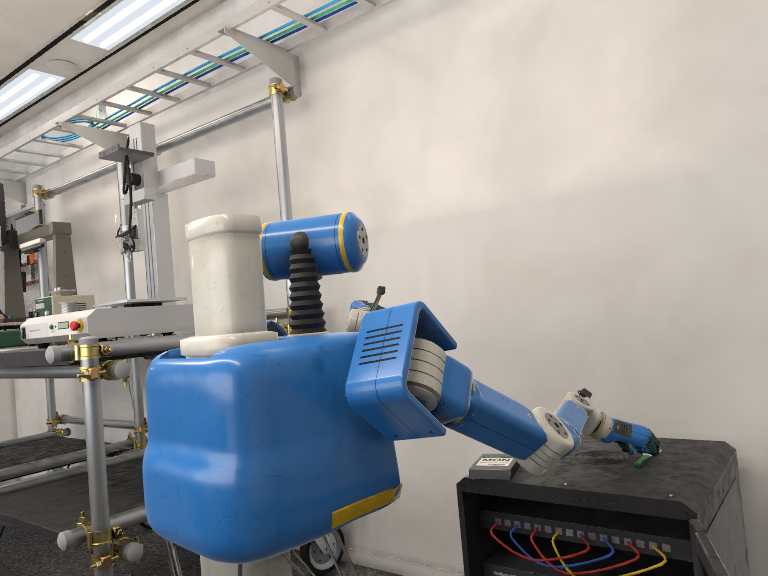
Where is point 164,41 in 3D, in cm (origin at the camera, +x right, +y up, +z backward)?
(-117.0, 131.4, -321.5)

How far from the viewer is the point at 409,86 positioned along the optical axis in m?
2.260

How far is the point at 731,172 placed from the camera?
162.6cm

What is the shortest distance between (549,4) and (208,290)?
5.091 ft

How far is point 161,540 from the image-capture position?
2940mm

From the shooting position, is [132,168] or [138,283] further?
[138,283]

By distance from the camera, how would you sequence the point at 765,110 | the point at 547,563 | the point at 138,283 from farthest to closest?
the point at 138,283 > the point at 765,110 > the point at 547,563

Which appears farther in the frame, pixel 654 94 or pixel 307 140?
pixel 307 140

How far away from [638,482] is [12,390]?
179.87 inches

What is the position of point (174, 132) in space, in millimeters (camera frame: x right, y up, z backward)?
(-1104, 819, -3177)

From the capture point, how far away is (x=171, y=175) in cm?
246.5

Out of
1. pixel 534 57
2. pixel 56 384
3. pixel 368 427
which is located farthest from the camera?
pixel 56 384

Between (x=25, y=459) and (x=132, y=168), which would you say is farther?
(x=25, y=459)

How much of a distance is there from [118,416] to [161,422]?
2.942 meters

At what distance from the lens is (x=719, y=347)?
5.422 feet

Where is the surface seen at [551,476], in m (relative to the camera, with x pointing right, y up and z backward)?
(0.395, -0.444, -1.421)

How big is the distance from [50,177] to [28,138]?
692mm

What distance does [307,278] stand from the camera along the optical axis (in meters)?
1.093

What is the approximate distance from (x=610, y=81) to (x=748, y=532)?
1327 mm

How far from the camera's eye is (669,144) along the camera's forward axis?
5.638 feet

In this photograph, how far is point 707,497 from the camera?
1.254m

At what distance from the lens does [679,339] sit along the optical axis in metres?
1.714

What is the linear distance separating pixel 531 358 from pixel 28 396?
3877mm
